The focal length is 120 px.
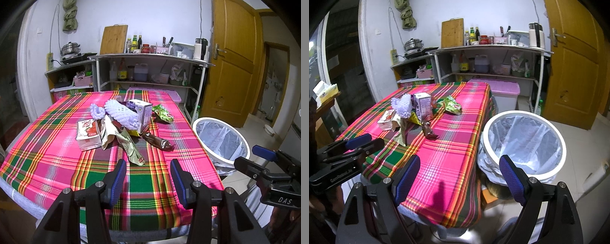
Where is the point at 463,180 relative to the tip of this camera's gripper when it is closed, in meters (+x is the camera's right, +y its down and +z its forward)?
(0.006, 0.051, 0.044)

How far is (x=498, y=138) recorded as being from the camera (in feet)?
1.240

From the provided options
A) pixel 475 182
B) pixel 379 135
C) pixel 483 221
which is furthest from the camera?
pixel 483 221

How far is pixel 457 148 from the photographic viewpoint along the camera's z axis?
0.225m

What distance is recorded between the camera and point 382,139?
151 mm

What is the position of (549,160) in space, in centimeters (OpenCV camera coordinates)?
(25.8, 9.6, 24.4)

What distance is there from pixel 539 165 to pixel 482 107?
0.962 feet

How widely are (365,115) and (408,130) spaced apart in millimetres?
364

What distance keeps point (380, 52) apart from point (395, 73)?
403 mm

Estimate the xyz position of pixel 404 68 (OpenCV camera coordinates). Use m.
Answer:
(-0.767, -0.805, 1.349)

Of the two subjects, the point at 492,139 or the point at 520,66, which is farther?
the point at 520,66

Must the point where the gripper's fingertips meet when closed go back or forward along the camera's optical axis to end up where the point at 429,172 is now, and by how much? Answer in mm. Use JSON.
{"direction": "forward", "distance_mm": 56}

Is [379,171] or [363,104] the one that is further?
[363,104]

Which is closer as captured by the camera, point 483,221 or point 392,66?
point 483,221

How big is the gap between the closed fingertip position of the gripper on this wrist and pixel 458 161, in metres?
0.075

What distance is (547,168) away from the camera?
234 mm

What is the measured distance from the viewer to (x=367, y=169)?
0.187 metres

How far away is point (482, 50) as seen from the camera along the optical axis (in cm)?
113.1

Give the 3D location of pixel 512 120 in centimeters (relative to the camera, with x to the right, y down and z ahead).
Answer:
(17.8, -2.0, 35.6)

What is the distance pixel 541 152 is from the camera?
323 mm

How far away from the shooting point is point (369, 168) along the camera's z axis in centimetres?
19.1

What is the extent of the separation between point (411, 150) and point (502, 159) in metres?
0.192

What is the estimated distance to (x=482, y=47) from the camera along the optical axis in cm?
80.6

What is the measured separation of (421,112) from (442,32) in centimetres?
145.9

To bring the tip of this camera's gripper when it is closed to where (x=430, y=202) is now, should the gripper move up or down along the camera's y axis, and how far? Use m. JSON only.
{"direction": "down", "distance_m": 0.078}

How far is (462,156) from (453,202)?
8.7 centimetres

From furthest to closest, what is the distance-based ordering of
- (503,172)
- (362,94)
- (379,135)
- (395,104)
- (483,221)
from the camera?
1. (362,94)
2. (483,221)
3. (395,104)
4. (379,135)
5. (503,172)
